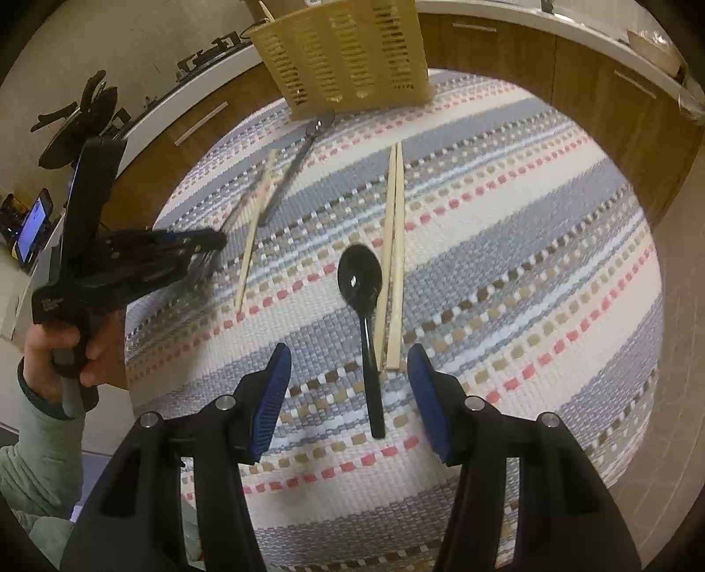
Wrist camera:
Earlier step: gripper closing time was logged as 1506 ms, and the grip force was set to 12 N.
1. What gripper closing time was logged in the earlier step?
The logged gripper closing time was 1506 ms.
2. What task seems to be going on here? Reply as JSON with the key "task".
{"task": "picking up and sorting utensils on a table"}
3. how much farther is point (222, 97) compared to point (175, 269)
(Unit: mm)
Estimated 273 mm.
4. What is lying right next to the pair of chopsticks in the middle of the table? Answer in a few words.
A black spoon
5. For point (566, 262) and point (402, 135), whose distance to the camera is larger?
Looks like point (402, 135).
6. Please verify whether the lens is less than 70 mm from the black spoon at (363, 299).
no
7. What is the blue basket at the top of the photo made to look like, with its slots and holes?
The basket with slots and holes is yellow, not blue.
